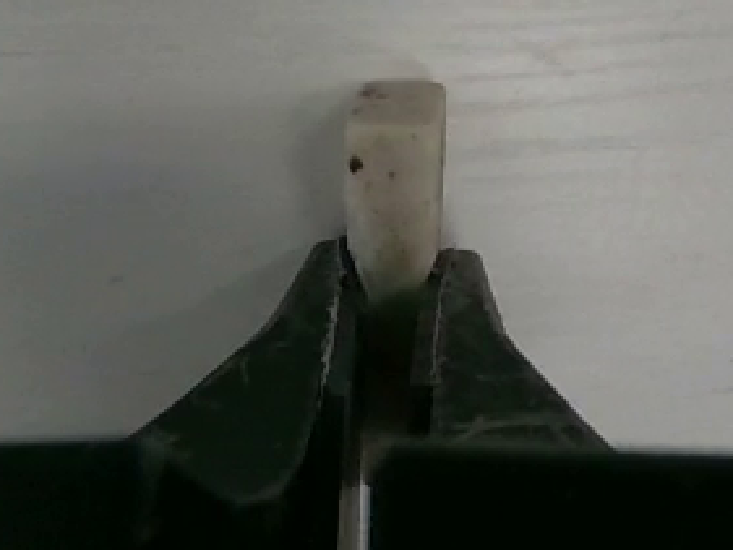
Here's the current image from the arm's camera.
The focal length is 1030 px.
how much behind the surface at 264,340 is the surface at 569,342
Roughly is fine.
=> 5 cm
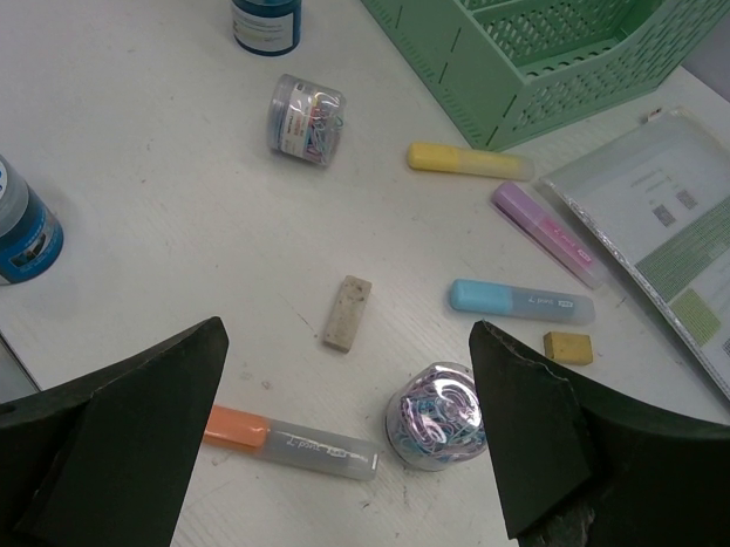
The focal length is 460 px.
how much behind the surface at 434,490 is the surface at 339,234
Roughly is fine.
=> 7 cm
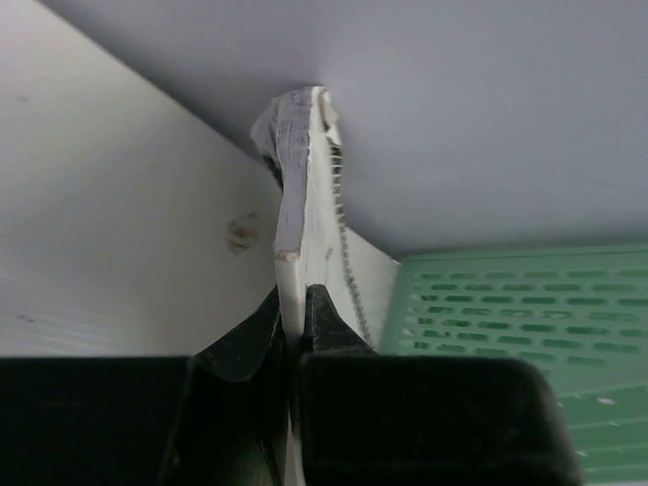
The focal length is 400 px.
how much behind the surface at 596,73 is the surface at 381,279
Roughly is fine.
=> 22 cm
